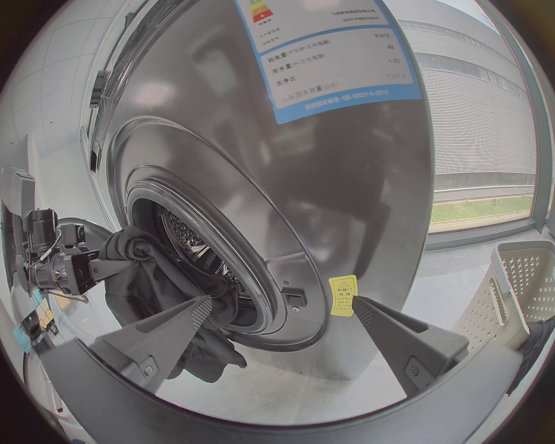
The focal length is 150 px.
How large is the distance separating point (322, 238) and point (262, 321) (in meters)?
0.174

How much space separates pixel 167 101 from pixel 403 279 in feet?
0.670

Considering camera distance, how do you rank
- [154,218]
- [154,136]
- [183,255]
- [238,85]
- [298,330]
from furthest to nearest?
[183,255] → [154,218] → [298,330] → [154,136] → [238,85]

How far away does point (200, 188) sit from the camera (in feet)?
0.364

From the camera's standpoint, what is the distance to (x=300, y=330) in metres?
0.173

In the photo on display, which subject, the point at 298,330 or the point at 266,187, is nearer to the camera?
the point at 266,187

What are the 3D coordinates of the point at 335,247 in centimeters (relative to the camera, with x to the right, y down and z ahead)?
(3.4, 1.5, 8.5)

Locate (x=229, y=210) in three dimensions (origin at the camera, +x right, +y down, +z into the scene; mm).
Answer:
(-37, -9, 111)

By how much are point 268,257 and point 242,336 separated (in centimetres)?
31.0

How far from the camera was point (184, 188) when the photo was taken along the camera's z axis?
11.9 centimetres

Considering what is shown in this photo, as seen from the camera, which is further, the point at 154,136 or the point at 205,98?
the point at 154,136

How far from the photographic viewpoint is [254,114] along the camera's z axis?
0.064m

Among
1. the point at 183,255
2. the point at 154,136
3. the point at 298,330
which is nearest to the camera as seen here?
the point at 154,136

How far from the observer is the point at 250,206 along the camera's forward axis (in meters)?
0.098

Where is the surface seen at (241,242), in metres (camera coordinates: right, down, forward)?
(-0.032, 0.017, 0.127)

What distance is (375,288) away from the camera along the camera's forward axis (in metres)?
0.089

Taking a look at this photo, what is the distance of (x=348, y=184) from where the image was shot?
6.6 centimetres

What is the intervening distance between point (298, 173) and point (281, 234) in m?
0.043

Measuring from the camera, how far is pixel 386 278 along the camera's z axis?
0.270 ft

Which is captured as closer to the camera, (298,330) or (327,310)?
(327,310)

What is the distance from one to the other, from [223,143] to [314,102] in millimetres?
53

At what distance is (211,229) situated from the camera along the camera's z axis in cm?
12.9

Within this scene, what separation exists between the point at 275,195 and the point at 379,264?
2.98 inches
